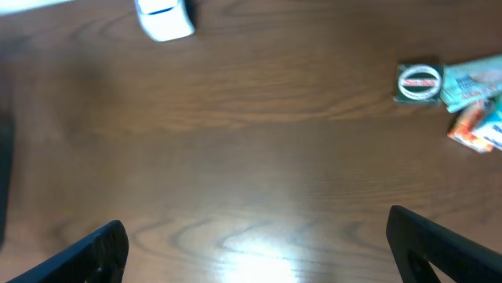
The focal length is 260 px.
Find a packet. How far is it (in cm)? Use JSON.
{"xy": [473, 78], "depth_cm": 39.7}
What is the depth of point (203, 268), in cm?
49.0
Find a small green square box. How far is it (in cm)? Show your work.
Location: (419, 75)
Endpoints: (419, 64), (419, 104)
Apparent span = 104 - 64 = 40 px
True span: about 6.4 cm
Distance from the camera = focal length * true span / apparent span = 260 * 6.4 / 40 = 41.6 cm
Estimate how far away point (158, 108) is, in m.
0.546
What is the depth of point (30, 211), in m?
0.601
